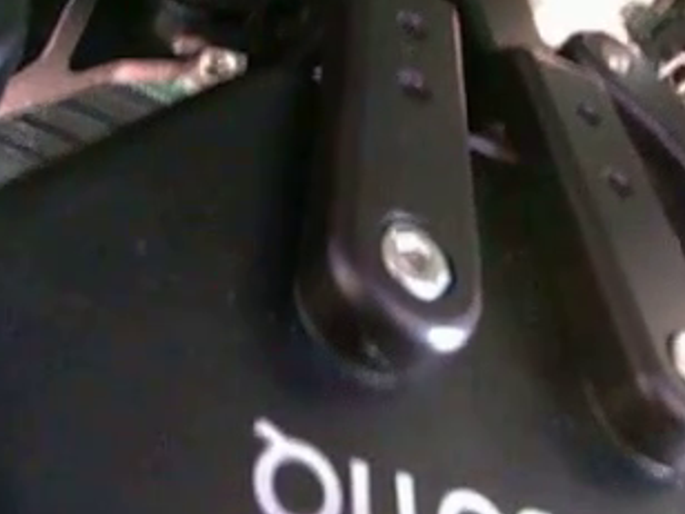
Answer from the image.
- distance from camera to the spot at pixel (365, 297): 6 cm
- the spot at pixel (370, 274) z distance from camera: 6 cm
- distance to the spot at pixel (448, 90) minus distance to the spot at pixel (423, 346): 2 cm
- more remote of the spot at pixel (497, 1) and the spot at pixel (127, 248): the spot at pixel (497, 1)
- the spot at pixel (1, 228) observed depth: 6 cm
